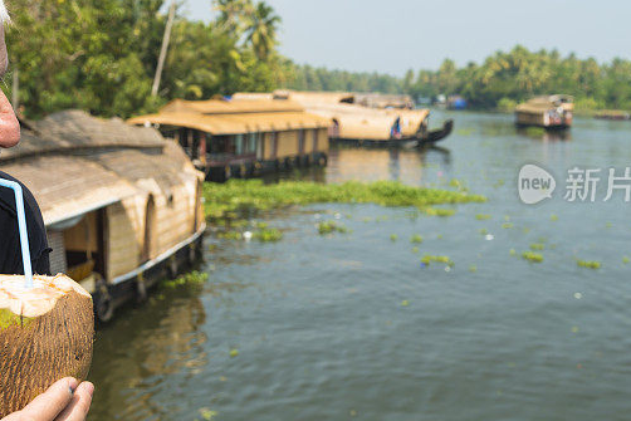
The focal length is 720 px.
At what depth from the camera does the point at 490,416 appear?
10247mm

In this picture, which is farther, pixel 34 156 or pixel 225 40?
pixel 225 40

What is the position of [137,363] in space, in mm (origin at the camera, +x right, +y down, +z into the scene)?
(-2849, 2450, 11576)

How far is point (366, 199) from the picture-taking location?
26.9m

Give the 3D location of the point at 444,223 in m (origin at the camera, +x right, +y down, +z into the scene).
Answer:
(4.08, 0.39, 23.07)

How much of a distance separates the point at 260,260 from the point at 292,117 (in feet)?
64.0

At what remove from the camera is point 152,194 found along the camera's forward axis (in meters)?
13.5

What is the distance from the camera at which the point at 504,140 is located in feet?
191

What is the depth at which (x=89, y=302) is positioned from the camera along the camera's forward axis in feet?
4.41

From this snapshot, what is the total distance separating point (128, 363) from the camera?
11.6 m

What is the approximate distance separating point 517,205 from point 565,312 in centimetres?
1274

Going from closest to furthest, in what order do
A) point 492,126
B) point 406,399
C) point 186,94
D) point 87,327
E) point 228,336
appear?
point 87,327 → point 406,399 → point 228,336 → point 186,94 → point 492,126

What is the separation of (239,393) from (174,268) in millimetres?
5145

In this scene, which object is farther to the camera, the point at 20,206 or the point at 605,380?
the point at 605,380

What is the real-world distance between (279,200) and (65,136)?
13.0m

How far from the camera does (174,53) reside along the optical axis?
126 feet

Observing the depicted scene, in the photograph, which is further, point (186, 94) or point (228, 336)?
point (186, 94)

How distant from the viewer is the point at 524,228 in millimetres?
22725

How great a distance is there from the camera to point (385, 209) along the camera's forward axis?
82.9ft

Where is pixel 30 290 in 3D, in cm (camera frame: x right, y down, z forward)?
(-51, 14, 128)

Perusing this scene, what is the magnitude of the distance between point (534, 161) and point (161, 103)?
70.7ft

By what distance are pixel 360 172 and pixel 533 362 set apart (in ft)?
79.2

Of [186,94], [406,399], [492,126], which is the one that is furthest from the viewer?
[492,126]
